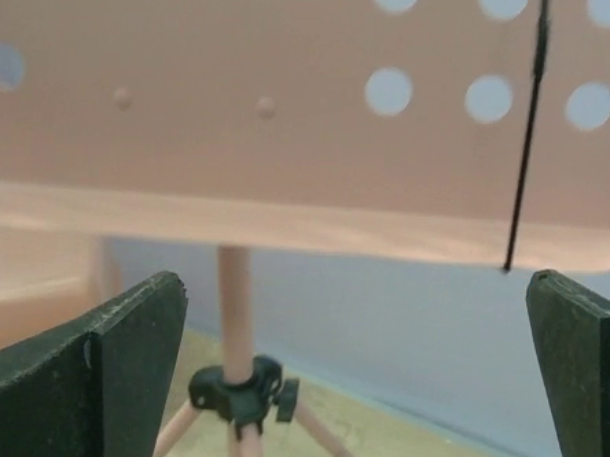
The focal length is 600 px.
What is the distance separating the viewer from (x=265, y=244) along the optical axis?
0.859 ft

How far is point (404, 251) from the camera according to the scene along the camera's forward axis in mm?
257

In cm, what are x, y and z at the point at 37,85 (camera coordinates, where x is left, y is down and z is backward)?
(11.9, -6.4, -27.9)

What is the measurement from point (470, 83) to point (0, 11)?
20.3 cm

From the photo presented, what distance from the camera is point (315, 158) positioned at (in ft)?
0.885

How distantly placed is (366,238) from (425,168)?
0.134 ft

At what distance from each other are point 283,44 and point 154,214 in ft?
0.318

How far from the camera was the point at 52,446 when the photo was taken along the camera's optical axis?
9.0cm

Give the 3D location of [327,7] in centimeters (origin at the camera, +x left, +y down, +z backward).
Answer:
(-1.0, -9.0, -24.0)

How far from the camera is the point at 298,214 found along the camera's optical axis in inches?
10.89

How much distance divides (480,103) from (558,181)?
5.1 cm

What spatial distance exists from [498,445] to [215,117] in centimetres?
60.1

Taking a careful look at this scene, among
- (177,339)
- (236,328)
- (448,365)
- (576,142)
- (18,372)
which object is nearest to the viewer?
(18,372)

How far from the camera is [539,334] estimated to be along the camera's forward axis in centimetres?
13.9

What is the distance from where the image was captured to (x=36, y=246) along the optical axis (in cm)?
68.2

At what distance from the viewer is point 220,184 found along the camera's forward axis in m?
0.284

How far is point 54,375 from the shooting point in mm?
90

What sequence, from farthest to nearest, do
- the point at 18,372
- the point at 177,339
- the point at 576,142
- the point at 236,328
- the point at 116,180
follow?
the point at 236,328 → the point at 116,180 → the point at 576,142 → the point at 177,339 → the point at 18,372

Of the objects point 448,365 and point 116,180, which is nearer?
point 116,180

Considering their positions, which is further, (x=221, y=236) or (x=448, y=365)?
(x=448, y=365)

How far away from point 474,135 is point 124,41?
0.511 ft

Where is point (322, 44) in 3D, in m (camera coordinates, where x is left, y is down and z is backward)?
(-0.008, -0.076, -0.247)

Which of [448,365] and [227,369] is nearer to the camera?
[227,369]
